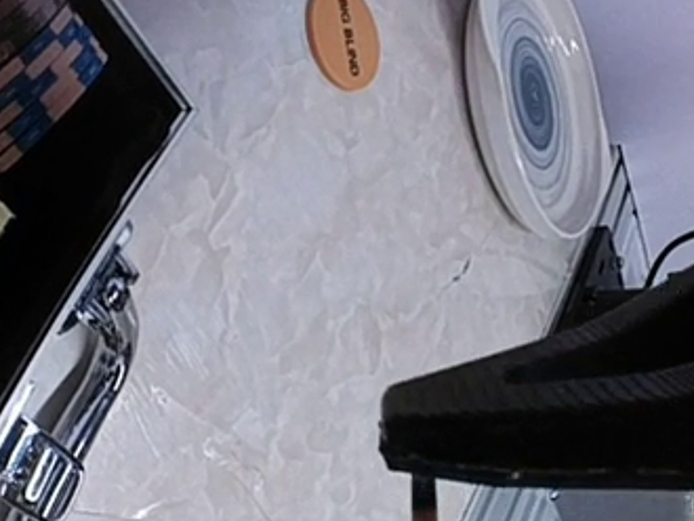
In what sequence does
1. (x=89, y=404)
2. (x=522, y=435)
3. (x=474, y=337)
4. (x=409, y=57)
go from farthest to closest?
(x=474, y=337)
(x=409, y=57)
(x=89, y=404)
(x=522, y=435)

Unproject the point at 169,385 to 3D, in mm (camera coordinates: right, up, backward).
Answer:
(-56, -39, -226)

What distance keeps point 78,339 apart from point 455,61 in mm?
277

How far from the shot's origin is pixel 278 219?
0.273 m

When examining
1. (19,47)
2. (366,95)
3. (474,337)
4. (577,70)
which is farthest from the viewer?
(577,70)

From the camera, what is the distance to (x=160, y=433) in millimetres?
221

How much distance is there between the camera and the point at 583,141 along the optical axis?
1.725 feet

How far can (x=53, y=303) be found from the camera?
0.509 feet

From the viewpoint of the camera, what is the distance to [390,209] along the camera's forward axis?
335 millimetres

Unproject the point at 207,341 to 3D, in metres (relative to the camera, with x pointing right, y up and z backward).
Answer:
(-0.046, -0.027, -0.241)

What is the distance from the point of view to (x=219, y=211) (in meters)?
0.249

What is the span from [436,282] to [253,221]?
0.129m

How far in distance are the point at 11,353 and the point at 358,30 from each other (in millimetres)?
223

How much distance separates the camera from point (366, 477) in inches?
12.03

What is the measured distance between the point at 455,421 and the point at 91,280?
4.33 inches

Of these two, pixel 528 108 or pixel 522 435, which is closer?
pixel 522 435

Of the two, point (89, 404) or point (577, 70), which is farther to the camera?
point (577, 70)

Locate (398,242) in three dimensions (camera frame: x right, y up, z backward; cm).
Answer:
(2.3, 0.8, -33.8)

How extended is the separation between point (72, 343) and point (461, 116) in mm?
268

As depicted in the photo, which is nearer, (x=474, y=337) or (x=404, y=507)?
(x=404, y=507)

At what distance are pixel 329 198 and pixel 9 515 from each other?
0.576 ft

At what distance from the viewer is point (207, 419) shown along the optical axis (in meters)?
0.238

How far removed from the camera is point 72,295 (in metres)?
0.158
